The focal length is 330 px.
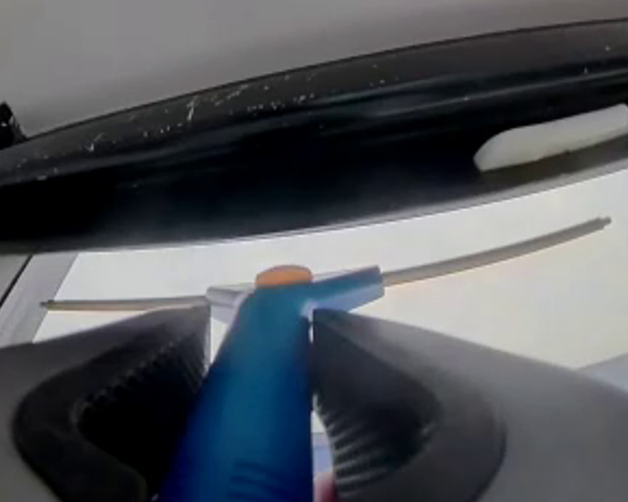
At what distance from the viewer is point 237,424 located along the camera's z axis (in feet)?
0.288

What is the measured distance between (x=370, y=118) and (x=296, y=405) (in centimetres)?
9.8

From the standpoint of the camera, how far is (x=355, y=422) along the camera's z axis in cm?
9.8

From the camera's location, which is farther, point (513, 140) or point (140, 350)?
point (513, 140)

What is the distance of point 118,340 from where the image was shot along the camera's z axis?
7.6 cm

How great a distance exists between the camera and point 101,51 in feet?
0.656

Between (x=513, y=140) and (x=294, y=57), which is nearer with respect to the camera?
(x=513, y=140)

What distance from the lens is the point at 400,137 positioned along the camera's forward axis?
0.385 ft

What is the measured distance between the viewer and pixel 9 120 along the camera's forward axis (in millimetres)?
233

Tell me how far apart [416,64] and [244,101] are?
7.7 cm

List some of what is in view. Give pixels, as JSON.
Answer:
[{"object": "squeegee", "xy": [240, 474]}]

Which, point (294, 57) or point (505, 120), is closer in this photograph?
point (505, 120)

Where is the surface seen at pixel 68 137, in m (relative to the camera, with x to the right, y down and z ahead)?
(-0.127, -0.052, 0.134)

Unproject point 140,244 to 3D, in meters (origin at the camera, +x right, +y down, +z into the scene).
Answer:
(-0.074, 0.000, 0.131)

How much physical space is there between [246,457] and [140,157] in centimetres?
11.5

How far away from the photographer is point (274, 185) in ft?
0.402

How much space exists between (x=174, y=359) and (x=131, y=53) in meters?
0.245

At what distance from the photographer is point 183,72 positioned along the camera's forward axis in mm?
225
